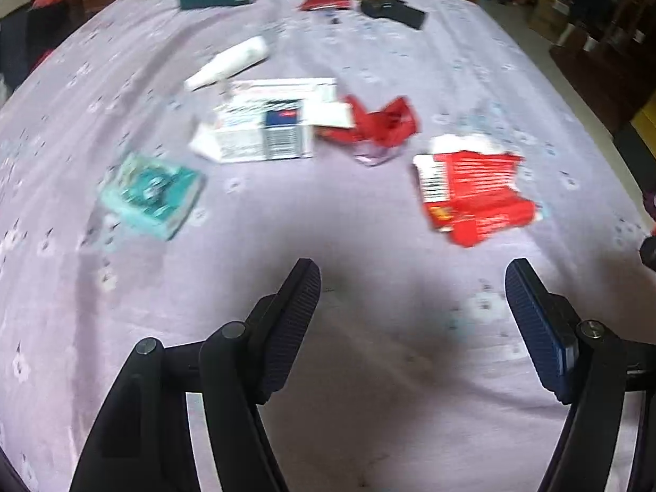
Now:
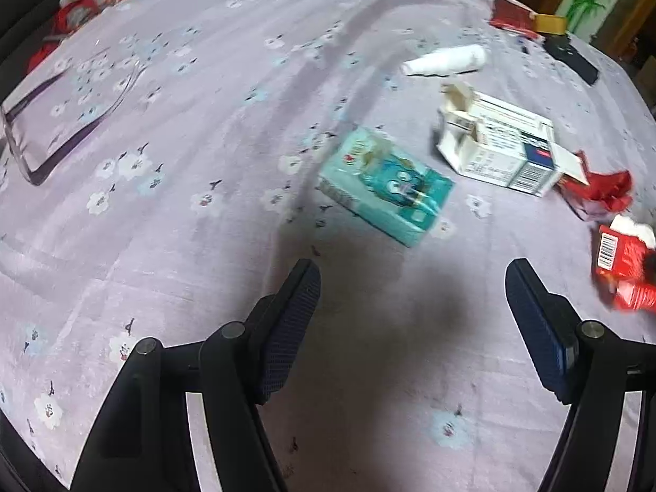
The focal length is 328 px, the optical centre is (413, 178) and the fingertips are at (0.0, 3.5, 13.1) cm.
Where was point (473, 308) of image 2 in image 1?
[221, 283]
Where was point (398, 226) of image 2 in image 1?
[144, 225]
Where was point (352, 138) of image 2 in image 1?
[124, 164]
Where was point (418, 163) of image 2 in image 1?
[173, 166]
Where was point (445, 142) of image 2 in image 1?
[199, 138]
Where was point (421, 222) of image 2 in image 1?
[160, 216]
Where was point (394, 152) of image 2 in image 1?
[152, 164]
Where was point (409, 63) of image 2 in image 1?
[188, 80]
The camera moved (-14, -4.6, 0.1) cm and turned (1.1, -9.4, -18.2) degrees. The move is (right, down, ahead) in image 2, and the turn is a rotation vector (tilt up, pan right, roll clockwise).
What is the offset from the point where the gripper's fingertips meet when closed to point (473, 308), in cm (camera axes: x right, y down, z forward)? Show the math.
In image 1: (221, 283)
Lens distortion: too large to triangulate
Estimated depth ~ 18.6 cm
Right of the camera ~ 3.7 cm
Down from the camera ~ 7.9 cm
From the fingertips = (right, down, depth) - fingertips = (3.7, 7.9, 18.6) - (0.0, 3.5, 13.1) = (3.7, 4.4, 5.5) cm
Is that point where the fingertips would close? no
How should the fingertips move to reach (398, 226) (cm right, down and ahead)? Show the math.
In image 1: (144, 225)
Lens distortion: too large to triangulate
Estimated depth ~ 19.0 cm
Right of the camera = (x - centre x) * depth / focal length = (398 - 413) * 19.0 / 328 = -0.9 cm
Down from the camera = (y - centre y) * depth / focal length = (226 - 178) * 19.0 / 328 = 2.8 cm
From the fingertips = (right, down, depth) - fingertips = (-0.9, 2.8, 19.0) - (0.0, 3.5, 13.1) = (-0.9, -0.7, 5.9) cm
Is that point where the fingertips would close? no
